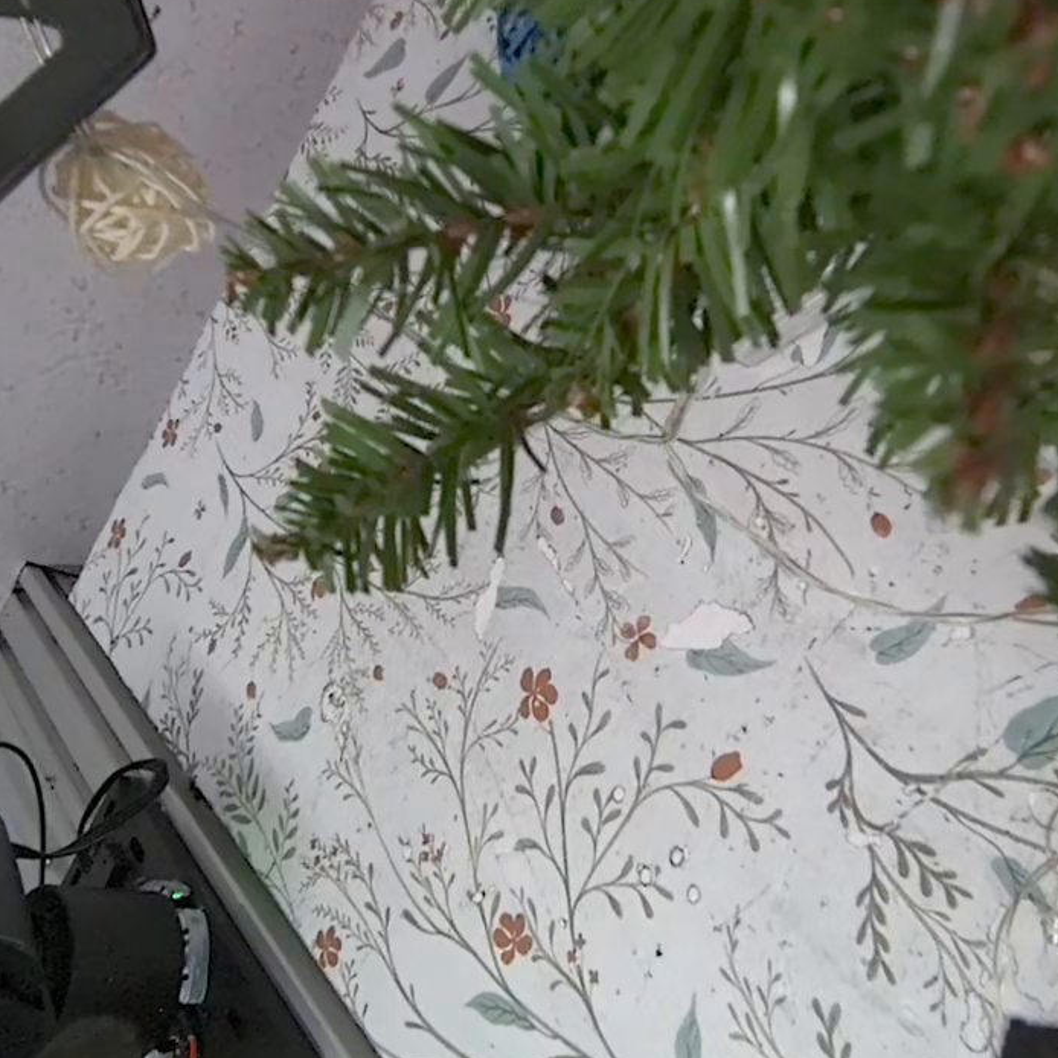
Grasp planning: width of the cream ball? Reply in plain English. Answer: The physical width of the cream ball comes out to 2.8 cm.
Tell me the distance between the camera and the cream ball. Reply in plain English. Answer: The cream ball is at a depth of 20.8 cm.
